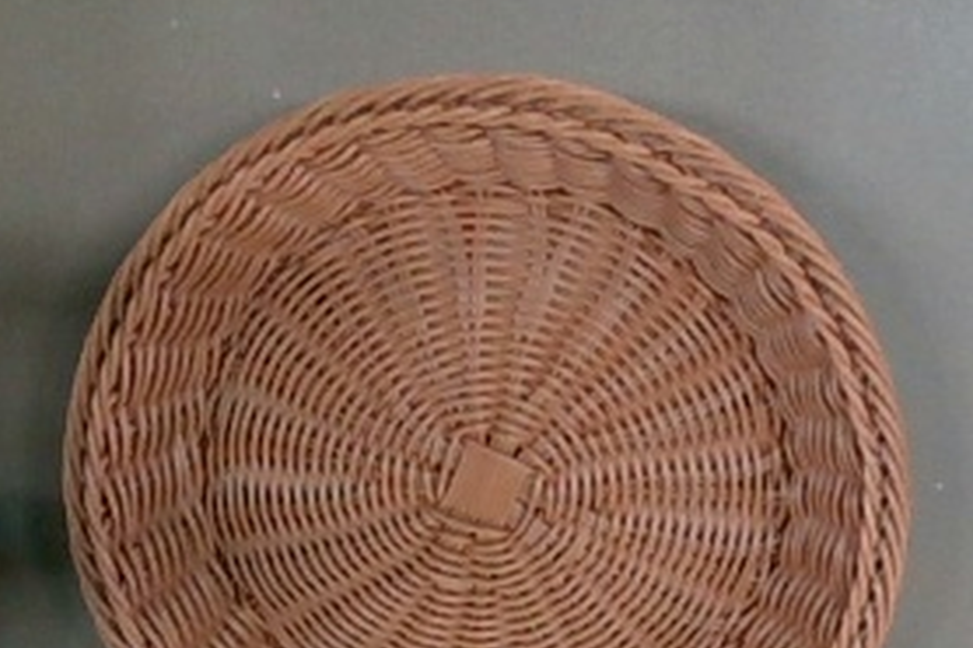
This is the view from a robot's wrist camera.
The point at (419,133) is 0.05 metres above the table.
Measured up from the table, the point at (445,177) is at 0.02 metres.
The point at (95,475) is 0.05 metres above the table.
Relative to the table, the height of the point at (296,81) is 0.00 metres.
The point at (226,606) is 0.02 metres above the table.
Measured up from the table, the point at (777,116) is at 0.00 metres.
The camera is 0.50 metres above the table.
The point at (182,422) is 0.02 metres above the table.
